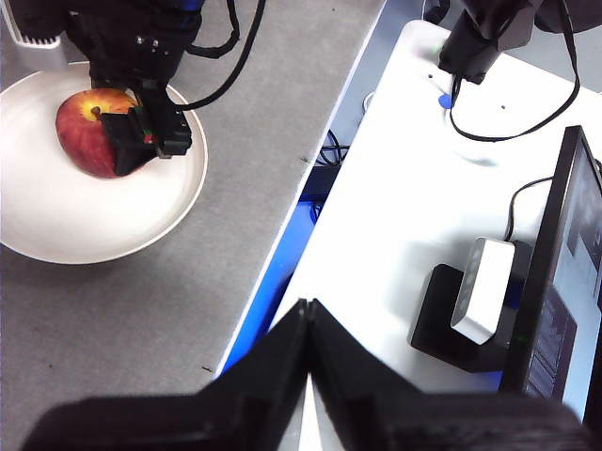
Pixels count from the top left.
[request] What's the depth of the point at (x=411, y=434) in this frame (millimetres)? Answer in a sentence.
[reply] The distance from the camera to the point at (x=411, y=434) is 52 millimetres.
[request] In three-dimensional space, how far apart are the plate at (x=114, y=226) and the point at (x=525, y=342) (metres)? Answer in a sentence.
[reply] The distance from the plate at (x=114, y=226) to the point at (x=525, y=342) is 0.35 metres.
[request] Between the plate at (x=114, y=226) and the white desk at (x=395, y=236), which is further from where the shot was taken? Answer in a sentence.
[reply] Of the two, the white desk at (x=395, y=236) and the plate at (x=114, y=226), the farther is the white desk.
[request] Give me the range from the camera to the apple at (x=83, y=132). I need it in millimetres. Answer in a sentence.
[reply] The distance between the lens and the apple at (x=83, y=132) is 364 millimetres.
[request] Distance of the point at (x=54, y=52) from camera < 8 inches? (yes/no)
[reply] no
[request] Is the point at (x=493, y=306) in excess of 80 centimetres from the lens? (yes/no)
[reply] no
